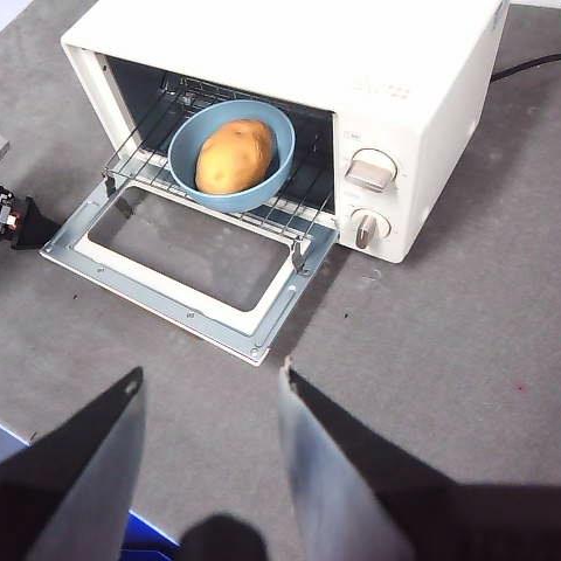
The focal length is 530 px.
<question>In the robot's wrist image, does the tool tip move up or down to aim at the blue bowl seen at x=201, y=125?
A: up B: down</question>
<answer>A: up</answer>
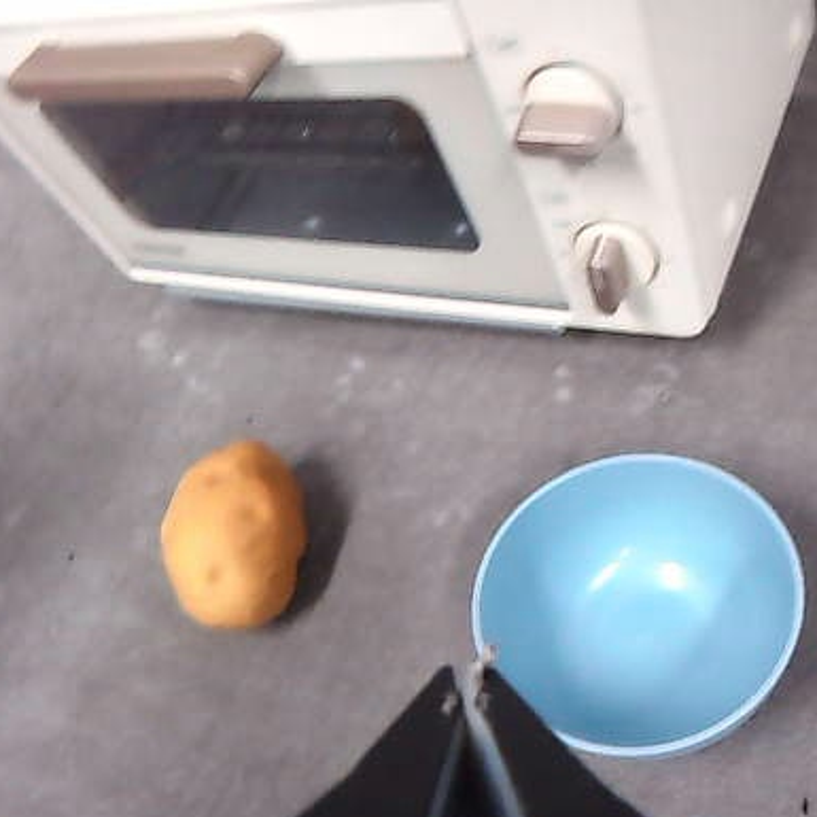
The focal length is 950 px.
<question>In the robot's wrist image, does the tool tip move up or down to aim at the handle seen at x=183, y=68?
A: up B: down</question>
<answer>A: up</answer>
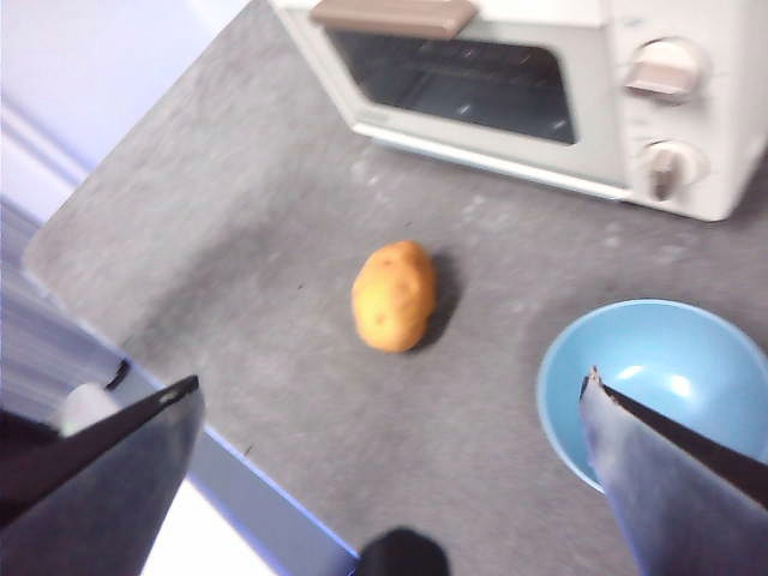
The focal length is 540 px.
<question>In the robot's wrist image, does the tool tip move up or down to aim at the handle seen at x=423, y=18?
A: down B: up</question>
<answer>B: up</answer>
